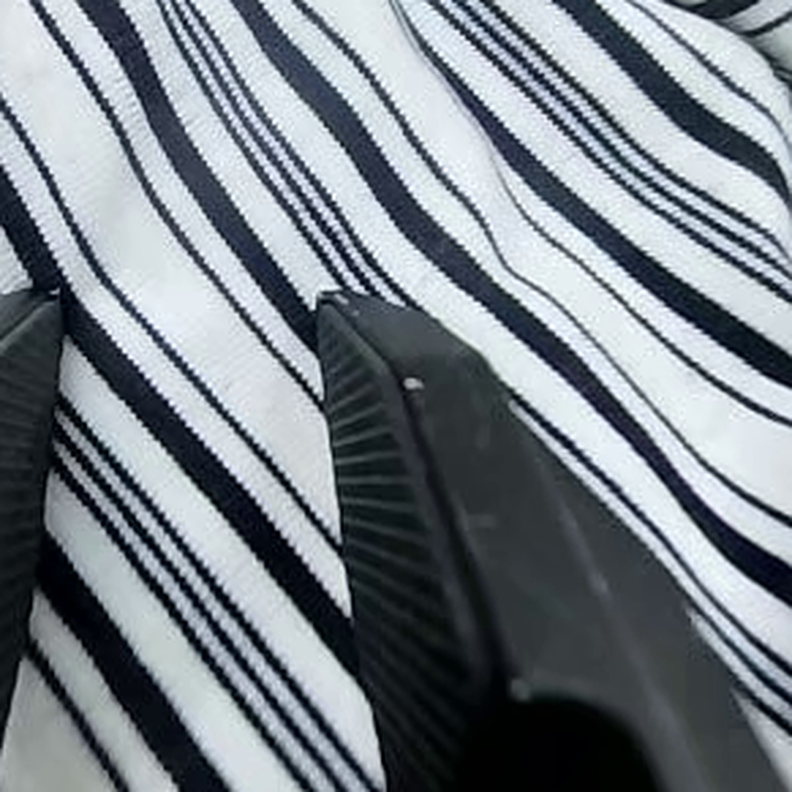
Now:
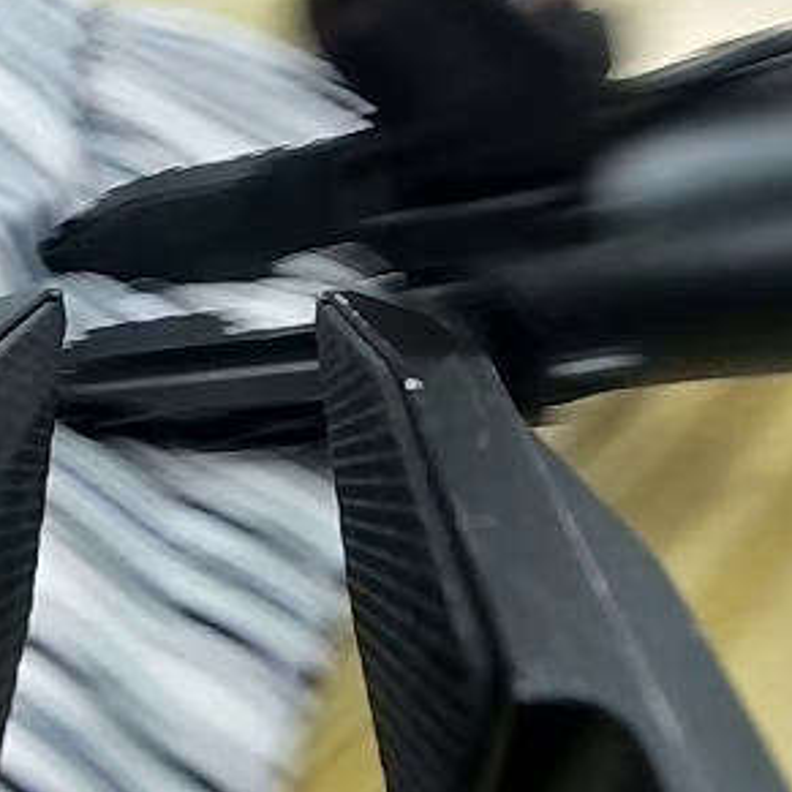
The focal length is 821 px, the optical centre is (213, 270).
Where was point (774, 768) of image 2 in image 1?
on the gripper
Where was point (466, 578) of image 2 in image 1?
on the gripper
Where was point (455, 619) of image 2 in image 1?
on the gripper
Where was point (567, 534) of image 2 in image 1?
on the gripper
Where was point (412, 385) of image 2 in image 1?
on the gripper
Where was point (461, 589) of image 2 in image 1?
on the gripper
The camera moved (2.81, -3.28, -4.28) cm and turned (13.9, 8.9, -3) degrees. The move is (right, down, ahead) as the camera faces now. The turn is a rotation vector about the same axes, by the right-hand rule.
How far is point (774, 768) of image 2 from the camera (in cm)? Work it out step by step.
Same point in image 1: it moves with the camera, so can't triangulate
Estimated depth ≈ 4.9 cm
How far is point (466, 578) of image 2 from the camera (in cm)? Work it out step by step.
Same point in image 1: it moves with the camera, so can't triangulate
Estimated depth ≈ 5.7 cm
